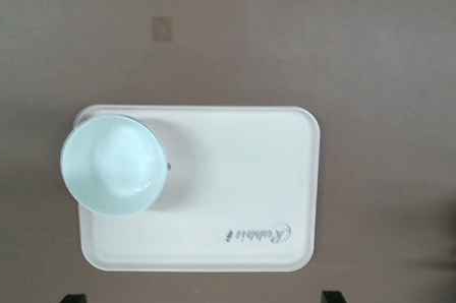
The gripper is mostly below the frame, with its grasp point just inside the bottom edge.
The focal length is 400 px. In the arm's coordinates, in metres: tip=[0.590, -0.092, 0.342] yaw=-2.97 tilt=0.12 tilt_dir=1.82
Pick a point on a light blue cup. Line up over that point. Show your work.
Light blue cup: pixel (113, 159)
Going straight down, the gripper lands at: (220, 144)
Gap right in the picture ≈ -0.133 m
Gap up in the picture ≈ -0.012 m
Picture right, in the arm's axes = (cos(yaw), sin(yaw)) = (cos(-2.97), sin(-2.97)) = (-0.985, -0.171)
Picture up, in the arm's axes = (-sin(yaw), cos(yaw)) = (0.171, -0.985)
Move = gap right · picture right + gap up · picture up = -0.133 · (-0.985, -0.171) + (-0.012) · (0.171, -0.985) = (0.129, 0.035) m
New position = tip + move = (0.590, -0.092) + (0.129, 0.035) = (0.719, -0.057) m
Distance to move = √(0.129² + 0.035²) = 0.134 m
Lined up already (within 0.02 m)? 0.134 ≥ 0.02, so no
